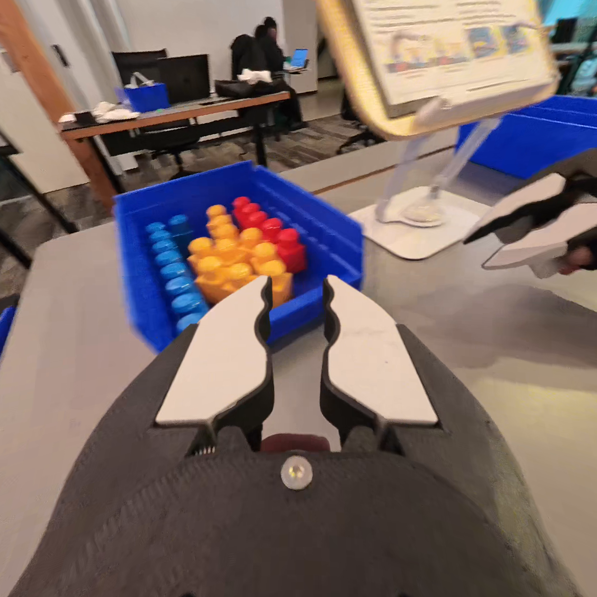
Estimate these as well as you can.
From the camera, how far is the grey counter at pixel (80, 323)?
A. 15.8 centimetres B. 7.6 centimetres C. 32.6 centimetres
C
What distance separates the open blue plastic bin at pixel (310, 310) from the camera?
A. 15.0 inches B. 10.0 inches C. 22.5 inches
B
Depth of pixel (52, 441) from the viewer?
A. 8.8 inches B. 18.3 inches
A
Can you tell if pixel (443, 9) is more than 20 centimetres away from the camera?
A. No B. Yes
B
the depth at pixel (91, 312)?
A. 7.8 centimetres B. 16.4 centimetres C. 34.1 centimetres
C
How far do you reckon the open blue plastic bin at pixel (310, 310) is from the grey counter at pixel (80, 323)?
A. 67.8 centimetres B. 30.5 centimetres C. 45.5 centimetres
B
